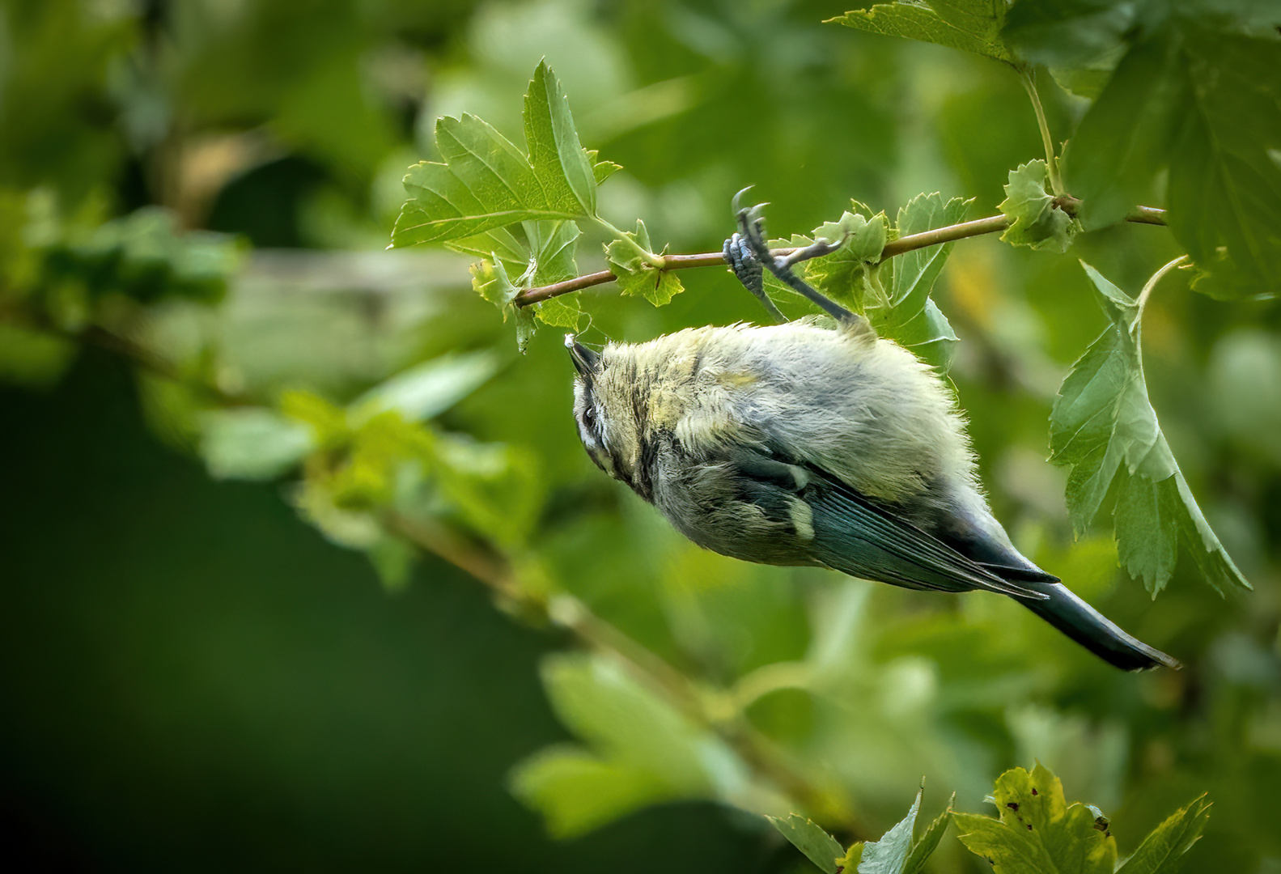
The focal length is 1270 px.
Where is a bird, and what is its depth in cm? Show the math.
Location: (816, 455)
Edge pixels: (570, 337), (1175, 660)
Apparent span = sqrt((1175 - 570)^2 + (660 - 337)^2) = 686 px
Physical span: about 12.9 cm
Depth = focal length * physical span / apparent span = 1270 * 12.9 / 686 = 23.9 cm
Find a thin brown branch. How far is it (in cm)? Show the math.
Location: (887, 252)
Edge pixels: (518, 298), (1164, 210)
Apparent span = sqrt((1164 - 518)^2 + (298 - 210)^2) = 652 px
Physical span: about 9.5 cm
Depth = focal length * physical span / apparent span = 1270 * 9.5 / 652 = 18.5 cm
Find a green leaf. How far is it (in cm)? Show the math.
Location: (1127, 458)
Edge pixels: (1084, 265), (1168, 578)
Apparent span = sqrt((1168 - 1084)^2 + (578 - 265)^2) = 324 px
Physical span: about 4.7 cm
Depth = focal length * physical span / apparent span = 1270 * 4.7 / 324 = 18.4 cm
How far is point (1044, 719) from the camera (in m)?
0.320
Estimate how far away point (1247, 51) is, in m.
0.157
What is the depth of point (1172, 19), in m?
0.158
